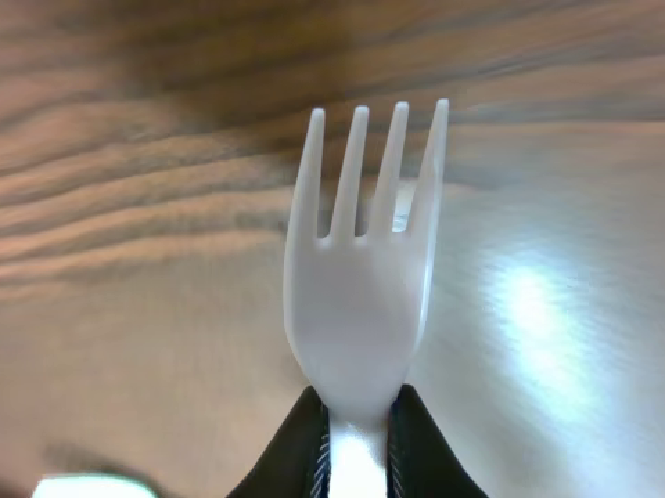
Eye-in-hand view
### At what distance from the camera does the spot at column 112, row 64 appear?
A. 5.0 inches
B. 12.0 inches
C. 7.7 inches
A

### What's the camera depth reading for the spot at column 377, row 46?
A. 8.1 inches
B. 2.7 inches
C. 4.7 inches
C

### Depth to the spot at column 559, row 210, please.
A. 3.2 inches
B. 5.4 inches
B

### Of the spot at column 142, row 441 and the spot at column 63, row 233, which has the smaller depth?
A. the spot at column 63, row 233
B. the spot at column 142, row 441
A

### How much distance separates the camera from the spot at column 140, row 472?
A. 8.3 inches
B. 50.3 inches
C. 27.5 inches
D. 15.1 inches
A

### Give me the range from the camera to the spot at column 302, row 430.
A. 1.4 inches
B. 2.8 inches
B

